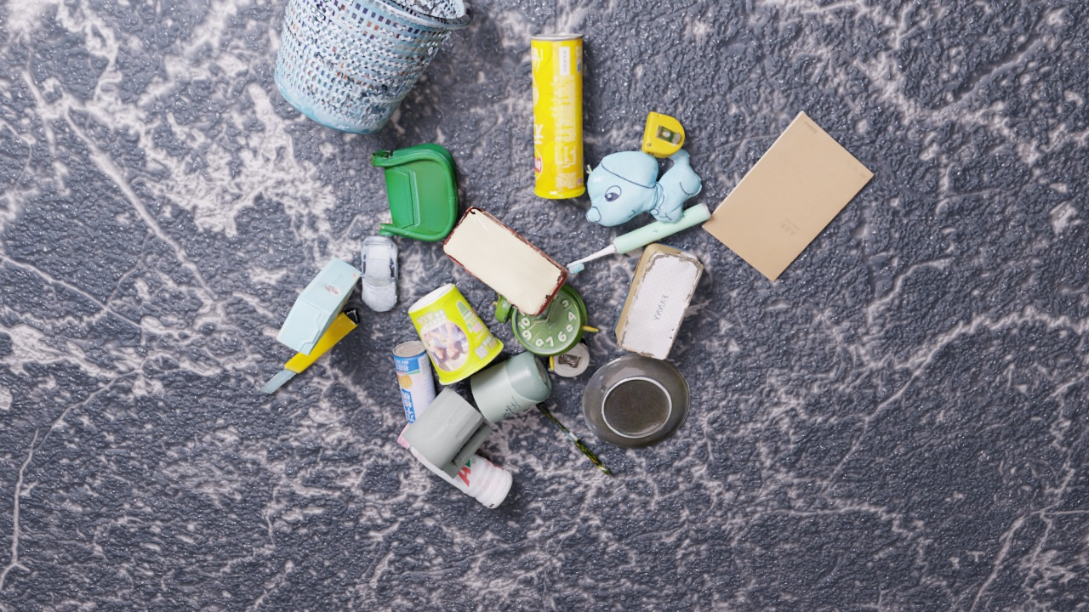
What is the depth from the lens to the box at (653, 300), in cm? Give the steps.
Opposite edges: (677, 248), (636, 353)
True size parallel to the image plane ≈ 17.0 cm
Size in the image = √((677 − 636)² + (353 − 248)²) = 113 px
Focal length ≈ 780 px
Distance = focal length × true size ÷ size in the image = 780 × 17.0 ÷ 113 = 117.3 cm
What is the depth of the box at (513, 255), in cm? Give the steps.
Opposite edges: (456, 225), (553, 298)
True size parallel to the image plane ≈ 17.3 cm
Size in the image = √((553 − 456)² + (298 − 225)²) = 121 px
Distance = focal length × true size ÷ size in the image = 780 × 17.3 ÷ 121 = 111.5 cm
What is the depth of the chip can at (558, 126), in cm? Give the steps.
Opposite edges: (556, 34), (560, 198)
True size parallel to the image plane ≈ 22.4 cm
Size in the image = √((560 − 556)² + (198 − 34)²) = 164 px
Distance = focal length × true size ÷ size in the image = 780 × 22.4 ÷ 164 = 106.5 cm
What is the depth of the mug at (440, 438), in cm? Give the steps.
Opposite edges: (471, 404), (425, 458)
True size parallel to the image plane ≈ 11.1 cm
Size in the image = √((471 − 425)² + (458 − 404)²) = 71 px
Distance = focal length × true size ÷ size in the image = 780 × 11.1 ÷ 71 = 121.9 cm
